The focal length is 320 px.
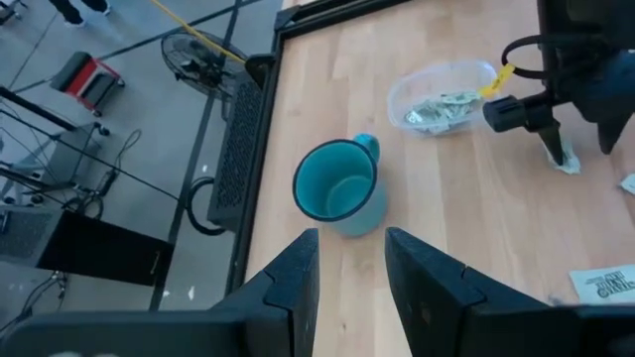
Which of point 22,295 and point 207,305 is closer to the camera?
point 207,305

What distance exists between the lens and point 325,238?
478 mm

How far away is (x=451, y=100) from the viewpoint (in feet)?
1.510

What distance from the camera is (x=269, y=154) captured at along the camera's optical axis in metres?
0.600

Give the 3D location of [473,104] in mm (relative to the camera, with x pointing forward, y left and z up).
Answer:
(445, -214, 108)

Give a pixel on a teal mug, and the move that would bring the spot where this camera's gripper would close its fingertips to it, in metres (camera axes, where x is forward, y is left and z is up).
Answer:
[339, 188], offset (0.378, -0.019, 0.008)

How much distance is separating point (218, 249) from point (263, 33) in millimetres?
1613

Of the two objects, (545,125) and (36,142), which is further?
(36,142)

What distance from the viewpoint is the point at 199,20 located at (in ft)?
9.272

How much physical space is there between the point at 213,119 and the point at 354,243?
1.877 meters

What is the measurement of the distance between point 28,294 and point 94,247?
1.200 metres

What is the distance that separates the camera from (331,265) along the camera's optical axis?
45.4cm

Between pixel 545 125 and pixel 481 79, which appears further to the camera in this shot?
pixel 481 79

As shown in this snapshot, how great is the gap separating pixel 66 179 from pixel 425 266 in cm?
284.0

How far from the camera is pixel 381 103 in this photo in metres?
0.545

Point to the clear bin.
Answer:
(437, 94)

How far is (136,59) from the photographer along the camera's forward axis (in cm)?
297.1

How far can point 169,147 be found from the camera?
7.098 ft

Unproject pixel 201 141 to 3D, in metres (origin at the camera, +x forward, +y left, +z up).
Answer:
(2.048, 0.756, 0.260)
